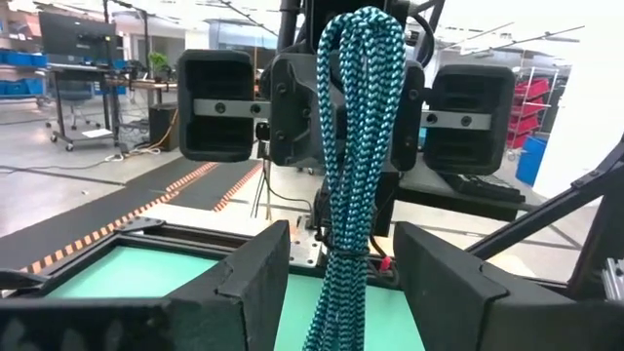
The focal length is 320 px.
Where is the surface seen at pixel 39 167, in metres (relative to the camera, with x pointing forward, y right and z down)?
(2.947, -2.600, -0.105)

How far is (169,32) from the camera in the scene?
464.6cm

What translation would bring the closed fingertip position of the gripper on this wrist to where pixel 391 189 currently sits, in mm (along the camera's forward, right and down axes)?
(719, 191, 10)

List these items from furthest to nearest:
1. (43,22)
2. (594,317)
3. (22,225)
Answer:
(43,22)
(22,225)
(594,317)

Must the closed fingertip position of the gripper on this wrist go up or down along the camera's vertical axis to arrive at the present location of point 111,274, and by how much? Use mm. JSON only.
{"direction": "down", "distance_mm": 116}

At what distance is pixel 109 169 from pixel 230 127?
355.0cm

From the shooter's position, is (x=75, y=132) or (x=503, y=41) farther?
(x=503, y=41)

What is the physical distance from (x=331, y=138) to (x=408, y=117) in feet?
0.245

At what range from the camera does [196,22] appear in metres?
4.705

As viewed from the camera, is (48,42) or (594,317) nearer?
(594,317)

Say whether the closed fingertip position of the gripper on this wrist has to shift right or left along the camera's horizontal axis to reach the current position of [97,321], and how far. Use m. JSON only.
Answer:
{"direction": "left", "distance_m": 0.034}

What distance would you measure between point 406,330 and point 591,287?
0.922 ft

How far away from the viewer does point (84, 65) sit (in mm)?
3566

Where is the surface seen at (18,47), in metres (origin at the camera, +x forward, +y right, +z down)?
(4.263, -4.041, -1.785)

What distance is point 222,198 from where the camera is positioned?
2734 millimetres

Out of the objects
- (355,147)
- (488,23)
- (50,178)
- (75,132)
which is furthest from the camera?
(488,23)

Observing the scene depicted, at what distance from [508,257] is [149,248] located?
0.645 metres

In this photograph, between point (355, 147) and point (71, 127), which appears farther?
point (71, 127)

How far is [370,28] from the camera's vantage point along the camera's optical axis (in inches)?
3.87

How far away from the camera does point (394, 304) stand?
0.444 m

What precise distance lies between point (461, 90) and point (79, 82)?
15.404 ft

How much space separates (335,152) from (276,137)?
6.5cm

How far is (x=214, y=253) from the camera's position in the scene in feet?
1.636

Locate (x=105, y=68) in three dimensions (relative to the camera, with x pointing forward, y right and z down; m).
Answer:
(3.686, -2.466, -1.294)

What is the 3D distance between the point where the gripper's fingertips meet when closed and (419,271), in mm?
30

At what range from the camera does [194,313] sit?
0.127ft

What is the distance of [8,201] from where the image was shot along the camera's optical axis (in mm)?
2294
